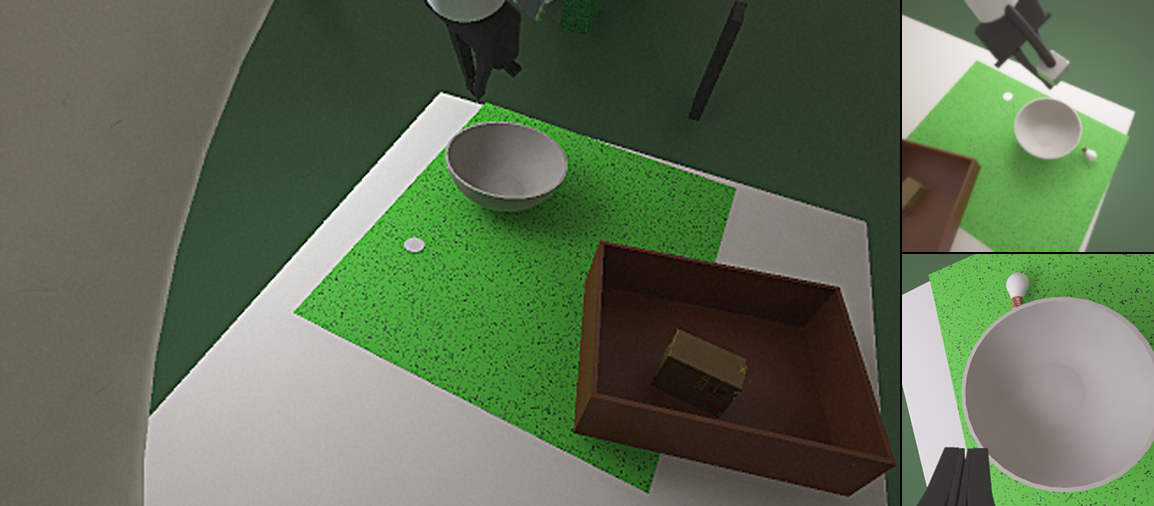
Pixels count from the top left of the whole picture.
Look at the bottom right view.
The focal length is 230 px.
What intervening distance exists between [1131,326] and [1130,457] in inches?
3.54

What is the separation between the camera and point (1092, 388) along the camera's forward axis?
0.722ft

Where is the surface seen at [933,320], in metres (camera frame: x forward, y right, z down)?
(0.252, -0.109, -0.068)

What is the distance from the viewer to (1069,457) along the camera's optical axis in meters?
0.202

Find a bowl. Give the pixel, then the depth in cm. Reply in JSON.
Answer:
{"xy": [1063, 394], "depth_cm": 22.4}

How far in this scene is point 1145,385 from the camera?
183mm

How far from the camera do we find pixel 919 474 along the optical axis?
0.935 m

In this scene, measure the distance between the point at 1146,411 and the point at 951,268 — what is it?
23.7 centimetres

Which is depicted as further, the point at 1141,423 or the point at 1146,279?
the point at 1146,279

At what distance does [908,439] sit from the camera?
95.2 centimetres

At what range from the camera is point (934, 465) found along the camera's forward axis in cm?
24.0

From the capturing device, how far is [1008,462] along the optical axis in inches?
7.41

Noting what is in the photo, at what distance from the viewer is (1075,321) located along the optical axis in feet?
0.658

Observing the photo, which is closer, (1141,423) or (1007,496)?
(1141,423)

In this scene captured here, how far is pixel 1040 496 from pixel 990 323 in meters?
0.178

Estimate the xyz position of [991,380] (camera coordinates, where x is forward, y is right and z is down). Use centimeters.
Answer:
(21.5, -3.5, 0.1)

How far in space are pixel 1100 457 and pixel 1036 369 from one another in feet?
0.305

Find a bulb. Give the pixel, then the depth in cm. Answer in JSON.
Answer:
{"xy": [1017, 288], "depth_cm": 22.1}
